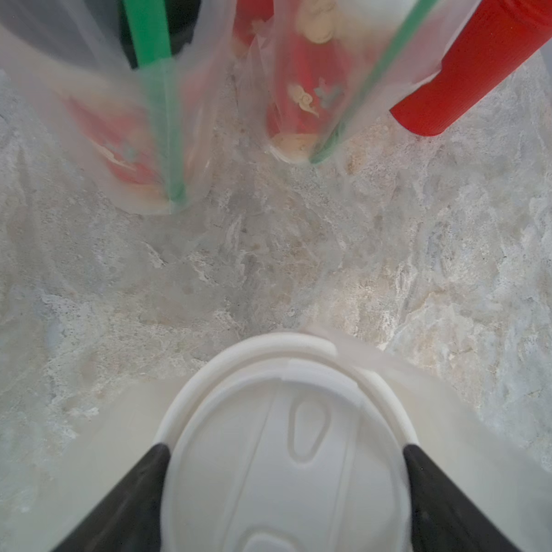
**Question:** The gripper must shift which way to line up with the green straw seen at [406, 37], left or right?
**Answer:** Easy: right.

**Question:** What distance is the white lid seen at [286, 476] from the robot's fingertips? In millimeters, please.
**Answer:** Roughly 12 mm.

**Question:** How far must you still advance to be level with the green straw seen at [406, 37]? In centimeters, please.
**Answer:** 10.8 cm or so.

